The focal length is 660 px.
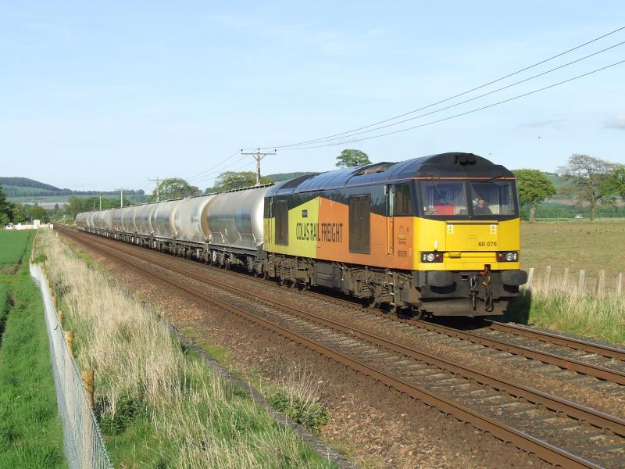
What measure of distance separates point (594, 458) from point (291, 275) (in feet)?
51.5

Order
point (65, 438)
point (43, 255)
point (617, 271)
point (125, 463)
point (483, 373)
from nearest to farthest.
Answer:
point (125, 463), point (65, 438), point (483, 373), point (617, 271), point (43, 255)

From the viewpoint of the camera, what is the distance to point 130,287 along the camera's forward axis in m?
24.3

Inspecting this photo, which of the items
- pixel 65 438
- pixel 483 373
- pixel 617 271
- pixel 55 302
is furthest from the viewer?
pixel 617 271

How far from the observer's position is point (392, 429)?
7.78 meters

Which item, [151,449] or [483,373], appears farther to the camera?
[483,373]

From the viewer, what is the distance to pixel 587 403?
866 cm

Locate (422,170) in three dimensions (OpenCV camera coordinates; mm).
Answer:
(2267, -1331, 13648)

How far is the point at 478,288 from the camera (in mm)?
13602

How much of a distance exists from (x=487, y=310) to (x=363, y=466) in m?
7.75

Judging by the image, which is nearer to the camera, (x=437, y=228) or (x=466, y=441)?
(x=466, y=441)

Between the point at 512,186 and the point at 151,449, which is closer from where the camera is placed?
the point at 151,449

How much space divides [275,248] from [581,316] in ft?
37.7

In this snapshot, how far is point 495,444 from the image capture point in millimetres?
7027

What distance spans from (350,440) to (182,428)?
191cm

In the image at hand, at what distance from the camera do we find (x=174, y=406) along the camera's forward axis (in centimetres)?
837

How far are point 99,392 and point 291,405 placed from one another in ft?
9.38

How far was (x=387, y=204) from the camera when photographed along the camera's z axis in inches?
577

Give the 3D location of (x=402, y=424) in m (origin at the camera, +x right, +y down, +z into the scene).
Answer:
(1.08, 2.28, 7.91)

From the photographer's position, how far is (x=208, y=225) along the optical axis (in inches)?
1296

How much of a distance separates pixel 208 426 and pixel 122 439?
1034 mm

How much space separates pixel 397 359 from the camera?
11227 millimetres

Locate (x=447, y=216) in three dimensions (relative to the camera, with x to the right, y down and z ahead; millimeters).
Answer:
(2734, -357, 13406)
